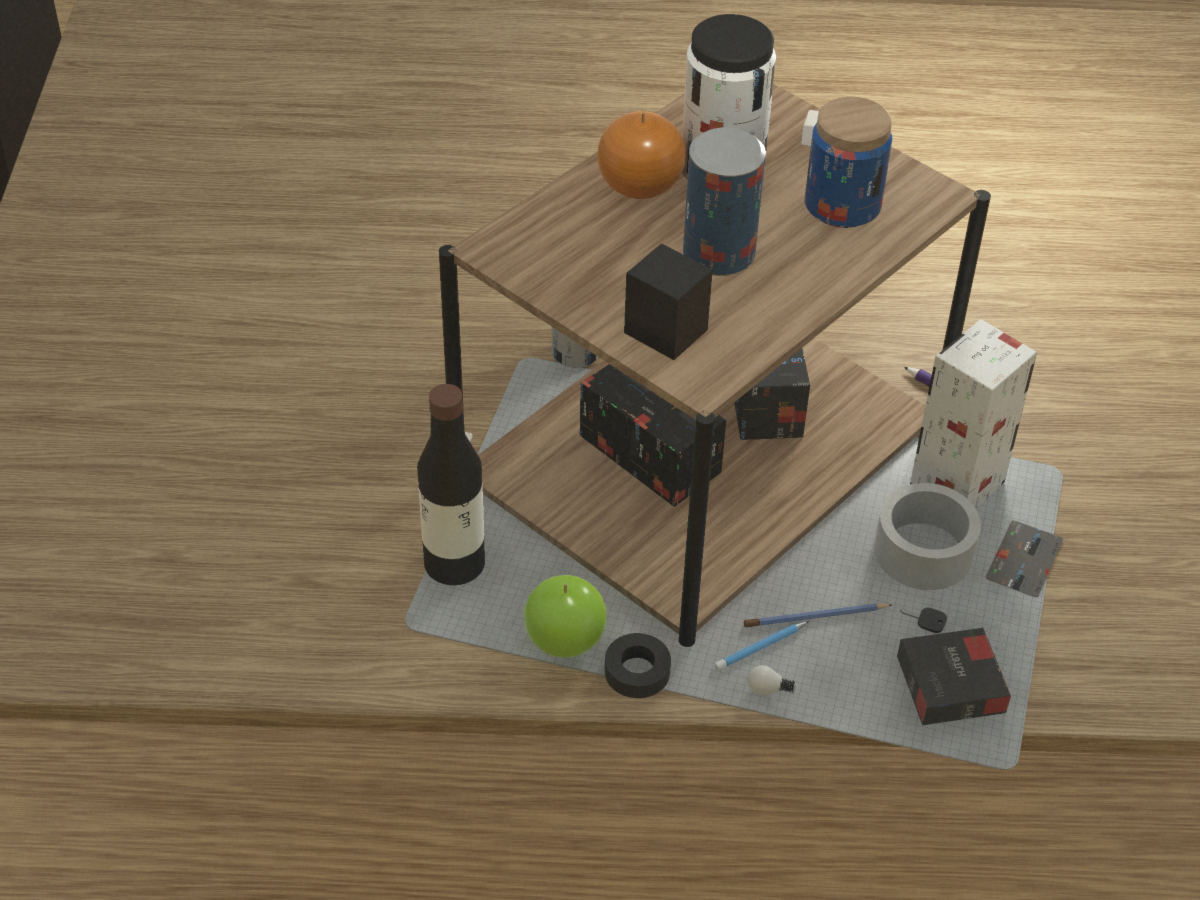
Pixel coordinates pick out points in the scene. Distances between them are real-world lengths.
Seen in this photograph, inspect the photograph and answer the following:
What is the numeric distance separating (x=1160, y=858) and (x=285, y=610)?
1.499 metres

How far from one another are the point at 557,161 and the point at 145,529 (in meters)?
0.718

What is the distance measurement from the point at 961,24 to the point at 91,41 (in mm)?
1132

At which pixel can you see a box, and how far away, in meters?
(973,412), 1.868 meters

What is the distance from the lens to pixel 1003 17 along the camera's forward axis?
2.584 m

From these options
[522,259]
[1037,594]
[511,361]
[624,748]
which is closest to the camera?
[522,259]

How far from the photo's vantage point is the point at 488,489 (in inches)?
77.57

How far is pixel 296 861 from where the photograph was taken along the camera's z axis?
2762 mm

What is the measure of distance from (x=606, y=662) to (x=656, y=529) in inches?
7.06

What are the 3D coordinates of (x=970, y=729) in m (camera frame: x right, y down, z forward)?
(0.340, 0.257, 1.792)

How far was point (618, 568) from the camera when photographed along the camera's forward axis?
1.902m

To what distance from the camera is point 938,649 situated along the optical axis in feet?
5.968

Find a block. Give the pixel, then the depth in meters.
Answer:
(667, 301), 1.640 meters

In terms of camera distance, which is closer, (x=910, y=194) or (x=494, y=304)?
(x=910, y=194)

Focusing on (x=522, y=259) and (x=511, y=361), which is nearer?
(x=522, y=259)

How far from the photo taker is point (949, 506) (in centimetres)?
193.3

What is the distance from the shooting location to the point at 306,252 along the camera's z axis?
223.3cm

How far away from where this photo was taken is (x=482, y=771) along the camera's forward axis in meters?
2.872

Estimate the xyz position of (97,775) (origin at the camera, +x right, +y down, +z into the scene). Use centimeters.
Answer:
(-73.5, 47.6, 285.4)
